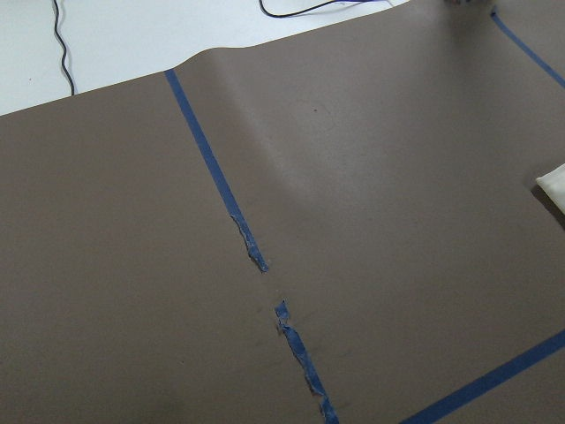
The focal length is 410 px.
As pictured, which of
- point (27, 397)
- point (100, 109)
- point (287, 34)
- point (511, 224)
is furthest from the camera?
point (287, 34)

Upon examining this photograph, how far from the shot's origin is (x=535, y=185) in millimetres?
385

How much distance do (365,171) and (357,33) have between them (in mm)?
203

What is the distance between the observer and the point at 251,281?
32.8cm

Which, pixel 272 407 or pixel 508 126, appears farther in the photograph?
pixel 508 126

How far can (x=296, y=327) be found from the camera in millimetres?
311

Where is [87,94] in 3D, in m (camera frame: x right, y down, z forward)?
(-0.202, -0.124, 0.424)

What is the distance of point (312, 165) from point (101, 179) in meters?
0.194

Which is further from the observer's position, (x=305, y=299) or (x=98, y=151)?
(x=98, y=151)

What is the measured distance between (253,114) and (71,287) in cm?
23.0

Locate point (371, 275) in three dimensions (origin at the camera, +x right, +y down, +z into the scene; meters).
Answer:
(0.072, 0.050, 0.335)

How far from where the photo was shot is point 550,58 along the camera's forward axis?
0.477 metres

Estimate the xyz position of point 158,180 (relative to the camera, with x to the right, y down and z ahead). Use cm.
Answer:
(-11.3, -3.1, 37.4)

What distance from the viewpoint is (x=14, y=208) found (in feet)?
1.163

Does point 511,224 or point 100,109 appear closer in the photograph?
point 511,224

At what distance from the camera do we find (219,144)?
0.397m

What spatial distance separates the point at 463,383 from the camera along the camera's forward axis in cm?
29.4

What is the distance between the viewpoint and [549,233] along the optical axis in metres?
0.358

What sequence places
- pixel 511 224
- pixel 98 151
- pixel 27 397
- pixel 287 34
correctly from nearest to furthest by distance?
pixel 27 397 < pixel 511 224 < pixel 98 151 < pixel 287 34

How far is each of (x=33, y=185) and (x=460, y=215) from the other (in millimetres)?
382

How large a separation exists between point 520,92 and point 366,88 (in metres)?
0.169

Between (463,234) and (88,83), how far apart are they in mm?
523

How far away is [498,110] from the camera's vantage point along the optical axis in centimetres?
43.2
